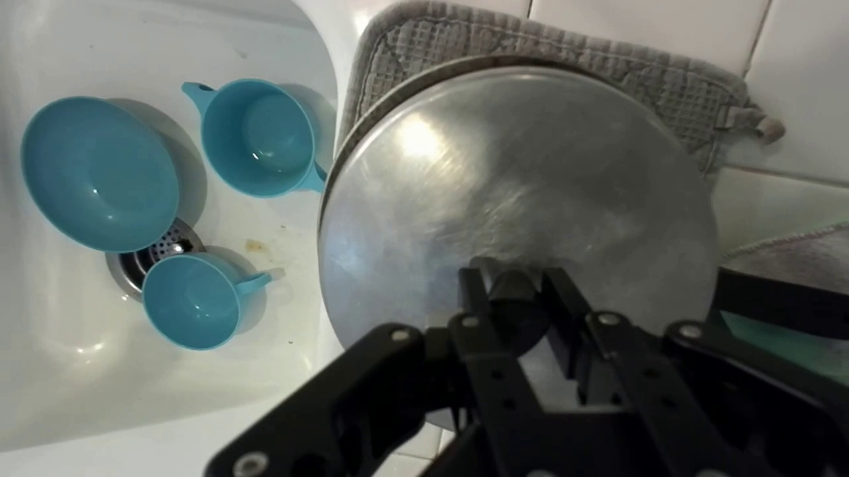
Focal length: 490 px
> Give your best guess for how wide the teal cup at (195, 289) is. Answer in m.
0.102 m.
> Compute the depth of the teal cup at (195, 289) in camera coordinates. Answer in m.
0.517 m.
